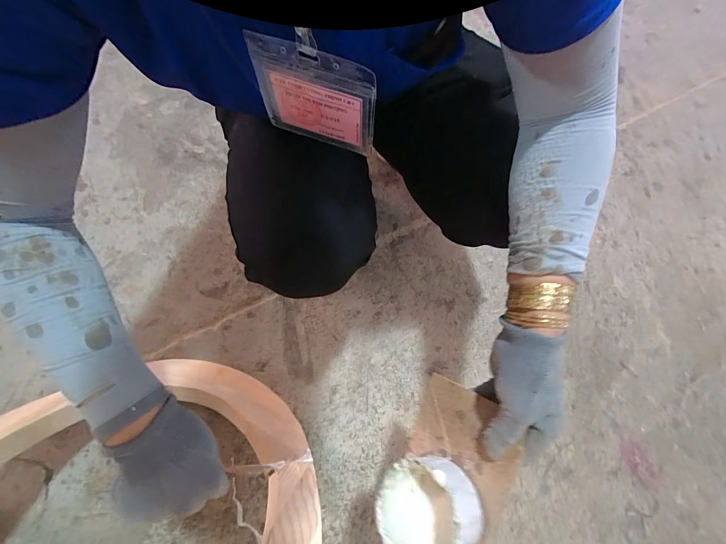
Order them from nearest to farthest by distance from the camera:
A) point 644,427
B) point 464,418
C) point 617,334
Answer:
point 464,418 < point 644,427 < point 617,334

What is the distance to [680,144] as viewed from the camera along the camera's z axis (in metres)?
0.785

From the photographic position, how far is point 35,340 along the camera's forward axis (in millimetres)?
245

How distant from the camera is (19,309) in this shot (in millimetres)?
240

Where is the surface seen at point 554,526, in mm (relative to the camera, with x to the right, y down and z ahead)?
(296, 394, 487)

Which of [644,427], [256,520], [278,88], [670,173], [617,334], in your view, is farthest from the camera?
[670,173]

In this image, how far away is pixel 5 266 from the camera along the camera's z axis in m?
0.240

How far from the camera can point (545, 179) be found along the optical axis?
279 millimetres

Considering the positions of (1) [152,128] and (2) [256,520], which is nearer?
(2) [256,520]

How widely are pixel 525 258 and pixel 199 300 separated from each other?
555 mm

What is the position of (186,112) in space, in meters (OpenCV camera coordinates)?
(-0.443, -0.403, 0.794)

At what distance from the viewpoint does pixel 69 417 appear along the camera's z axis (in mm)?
433

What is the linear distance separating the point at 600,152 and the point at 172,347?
2.158 feet

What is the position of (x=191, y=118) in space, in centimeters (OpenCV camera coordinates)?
(-42.7, -38.2, 78.5)

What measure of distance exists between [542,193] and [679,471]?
587 millimetres

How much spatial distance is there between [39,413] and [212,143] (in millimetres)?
593

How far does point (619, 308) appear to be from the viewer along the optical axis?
1.998 feet

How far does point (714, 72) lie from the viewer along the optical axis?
87.0 centimetres

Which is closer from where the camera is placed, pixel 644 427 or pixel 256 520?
pixel 256 520

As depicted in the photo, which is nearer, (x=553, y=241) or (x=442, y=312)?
(x=553, y=241)

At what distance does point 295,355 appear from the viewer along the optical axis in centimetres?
56.3

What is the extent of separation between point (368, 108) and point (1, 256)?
30.0 cm

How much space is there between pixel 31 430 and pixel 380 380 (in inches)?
18.92
